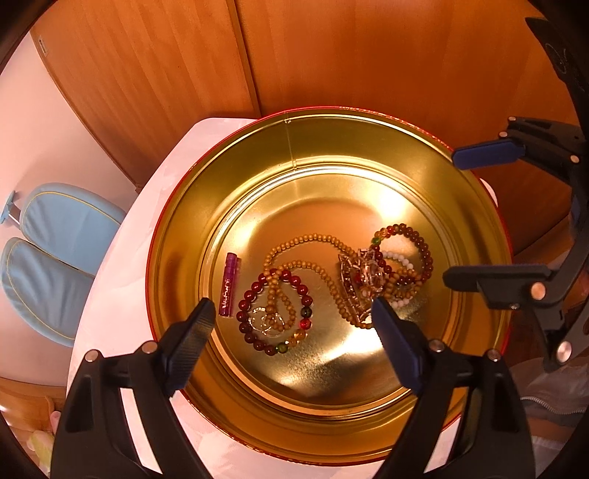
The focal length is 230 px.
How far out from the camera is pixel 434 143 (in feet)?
0.52

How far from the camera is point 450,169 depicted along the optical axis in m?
0.16

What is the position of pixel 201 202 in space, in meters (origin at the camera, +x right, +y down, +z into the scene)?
(-0.080, -0.034, 0.187)

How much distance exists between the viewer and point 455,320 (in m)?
0.16

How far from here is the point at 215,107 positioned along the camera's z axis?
0.34 meters

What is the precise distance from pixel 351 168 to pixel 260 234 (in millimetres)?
123

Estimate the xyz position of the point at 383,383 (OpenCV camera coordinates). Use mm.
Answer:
(77, 120, 153)

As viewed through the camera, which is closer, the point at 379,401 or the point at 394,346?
the point at 394,346

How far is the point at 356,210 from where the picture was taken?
22.2 centimetres

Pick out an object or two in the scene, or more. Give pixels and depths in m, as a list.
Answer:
- gold tin [177,236]: 0.163 m

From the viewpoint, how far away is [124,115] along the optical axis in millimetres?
408

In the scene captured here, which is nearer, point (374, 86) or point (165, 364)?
point (165, 364)

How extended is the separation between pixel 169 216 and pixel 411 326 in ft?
0.56

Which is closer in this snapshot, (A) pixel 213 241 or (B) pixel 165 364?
(B) pixel 165 364

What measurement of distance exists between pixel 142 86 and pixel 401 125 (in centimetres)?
49.4

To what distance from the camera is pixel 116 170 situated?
707 millimetres

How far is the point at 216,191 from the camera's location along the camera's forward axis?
199 millimetres

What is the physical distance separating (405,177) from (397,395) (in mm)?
215
